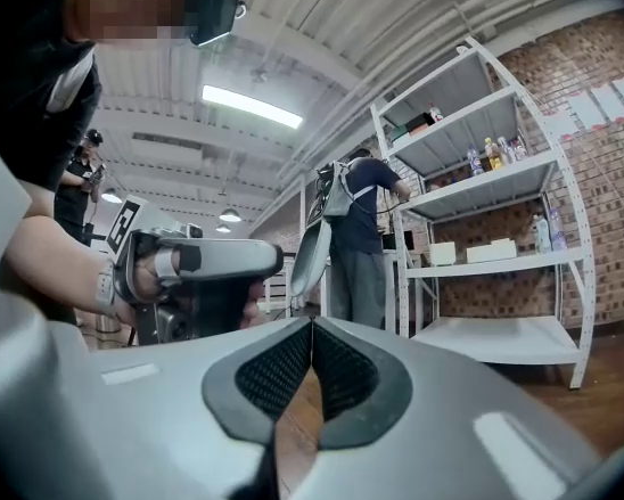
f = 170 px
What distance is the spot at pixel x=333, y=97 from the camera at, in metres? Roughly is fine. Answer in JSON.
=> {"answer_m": 1.61}
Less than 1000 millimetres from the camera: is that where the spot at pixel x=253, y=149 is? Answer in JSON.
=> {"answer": false}
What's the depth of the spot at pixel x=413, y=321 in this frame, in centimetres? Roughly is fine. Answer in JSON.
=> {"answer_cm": 131}
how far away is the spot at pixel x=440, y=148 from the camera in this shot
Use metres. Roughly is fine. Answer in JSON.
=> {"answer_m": 0.86}
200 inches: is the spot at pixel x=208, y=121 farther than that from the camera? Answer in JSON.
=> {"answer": false}
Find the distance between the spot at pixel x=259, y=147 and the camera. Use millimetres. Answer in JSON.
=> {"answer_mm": 2331}
